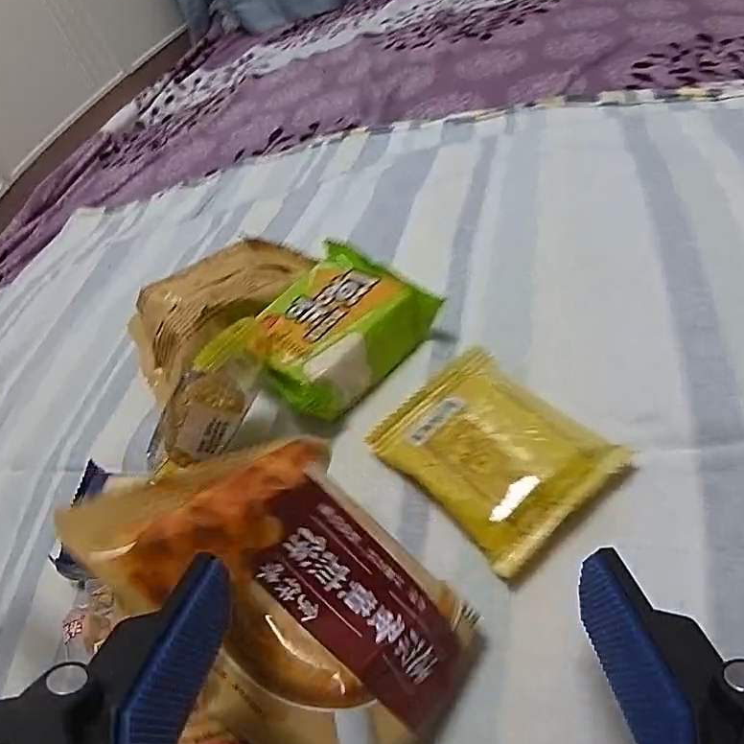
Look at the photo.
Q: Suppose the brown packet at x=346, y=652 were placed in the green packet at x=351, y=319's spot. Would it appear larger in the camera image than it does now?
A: no
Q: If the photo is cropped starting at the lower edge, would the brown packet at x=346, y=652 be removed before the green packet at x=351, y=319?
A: yes
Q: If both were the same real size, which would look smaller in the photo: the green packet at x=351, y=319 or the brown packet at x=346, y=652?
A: the green packet
